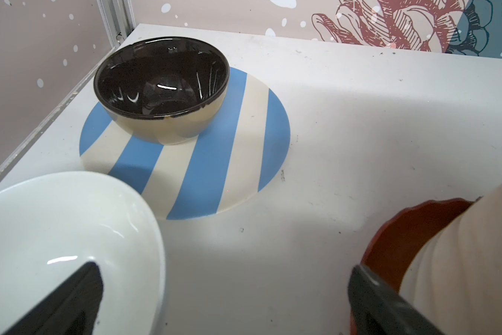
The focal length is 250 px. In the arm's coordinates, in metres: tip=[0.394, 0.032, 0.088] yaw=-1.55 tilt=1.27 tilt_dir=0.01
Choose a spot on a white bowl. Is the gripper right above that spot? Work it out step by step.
White bowl: pixel (6, 251)
Where the gripper would land: (223, 324)
Gap right in the image ~ -0.116 m
Gap up in the image ~ 0.021 m
Image right, in the arm's axes = (cos(yaw), sin(yaw)) = (cos(-1.55), sin(-1.55)) = (0.021, -1.000)
Image up, in the arm's axes = (-sin(yaw), cos(yaw)) = (1.000, 0.021)
Move = gap right * image right + gap up * image up = -0.116 * (0.021, -1.000) + 0.021 * (1.000, 0.021) = (0.019, 0.116) m
New position = tip + move = (0.394, 0.032) + (0.019, 0.116) = (0.413, 0.148) m
Distance to move = sqrt(0.019**2 + 0.116**2) = 0.118 m
Lined up (within 0.02 m)? 0.118 >= 0.02, so no
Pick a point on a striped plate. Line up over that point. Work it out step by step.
Striped plate: pixel (193, 178)
Where the gripper would land: (223, 324)
Gap right in the image ~ -0.027 m
Gap up in the image ~ 0.096 m
Image right, in the arm's axes = (cos(yaw), sin(yaw)) = (cos(-1.55), sin(-1.55)) = (0.021, -1.000)
Image up, in the arm's axes = (-sin(yaw), cos(yaw)) = (1.000, 0.021)
Move = gap right * image right + gap up * image up = -0.027 * (0.021, -1.000) + 0.096 * (1.000, 0.021) = (0.095, 0.029) m
New position = tip + move = (0.394, 0.032) + (0.095, 0.029) = (0.489, 0.061) m
Distance to move = sqrt(0.095**2 + 0.029**2) = 0.099 m
Lined up before moving (within 0.02 m)? 0.099 >= 0.02, so no
